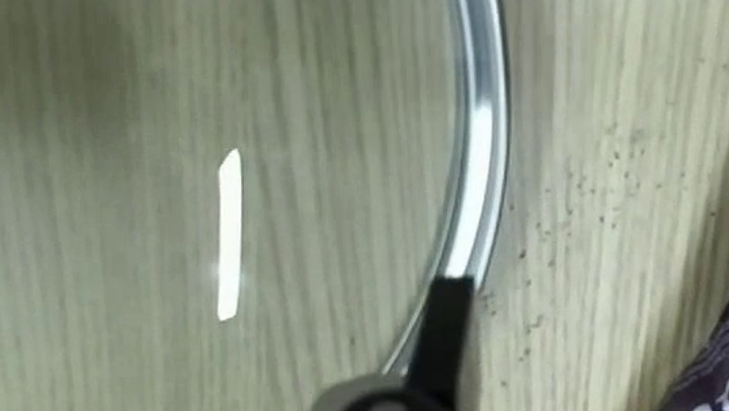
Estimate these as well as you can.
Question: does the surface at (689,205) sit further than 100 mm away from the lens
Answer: yes

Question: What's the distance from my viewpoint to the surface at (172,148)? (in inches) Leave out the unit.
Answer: 9.1

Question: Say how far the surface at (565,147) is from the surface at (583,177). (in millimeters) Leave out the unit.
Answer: 9

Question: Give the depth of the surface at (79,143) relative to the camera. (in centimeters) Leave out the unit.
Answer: 23.1

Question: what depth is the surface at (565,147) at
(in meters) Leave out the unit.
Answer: 0.224

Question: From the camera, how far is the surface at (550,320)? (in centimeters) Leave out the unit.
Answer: 24.0

